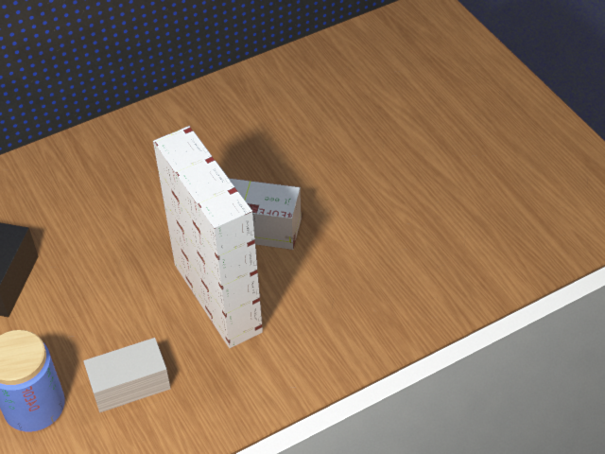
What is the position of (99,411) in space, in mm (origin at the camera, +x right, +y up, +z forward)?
(-286, -261, 1579)

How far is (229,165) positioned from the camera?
6.177ft

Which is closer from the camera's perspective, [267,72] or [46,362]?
[46,362]

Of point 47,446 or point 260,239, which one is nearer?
point 47,446

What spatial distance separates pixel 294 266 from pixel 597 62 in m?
1.898

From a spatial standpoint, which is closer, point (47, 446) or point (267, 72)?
point (47, 446)

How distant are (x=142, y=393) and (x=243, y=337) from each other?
0.555 feet

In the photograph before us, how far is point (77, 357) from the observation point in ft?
5.384

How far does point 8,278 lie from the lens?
1666 mm

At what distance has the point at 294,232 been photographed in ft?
5.737

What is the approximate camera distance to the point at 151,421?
156.9cm

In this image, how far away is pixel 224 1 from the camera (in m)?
2.093

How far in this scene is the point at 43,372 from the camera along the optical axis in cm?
148.8

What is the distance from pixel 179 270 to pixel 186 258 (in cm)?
8.6

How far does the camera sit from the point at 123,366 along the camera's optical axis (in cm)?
156.7

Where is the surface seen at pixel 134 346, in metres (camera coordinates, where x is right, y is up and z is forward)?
(-0.238, -0.170, 1.588)

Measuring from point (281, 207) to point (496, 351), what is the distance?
1.901 ft
